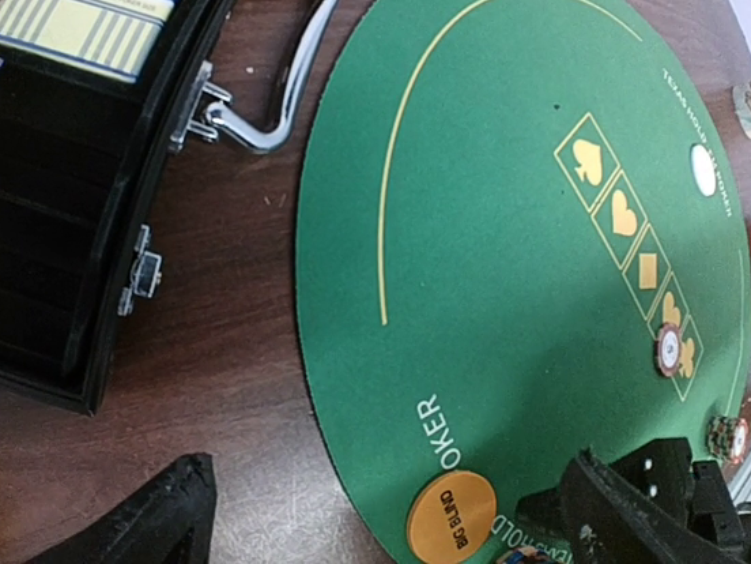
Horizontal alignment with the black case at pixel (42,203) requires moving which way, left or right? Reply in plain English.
To center on the black case at pixel (42,203), the arm must translate left.
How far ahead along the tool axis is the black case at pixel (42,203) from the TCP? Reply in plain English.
Along where the gripper points, the separation between its tips and the black case at pixel (42,203) is 5.1 cm.
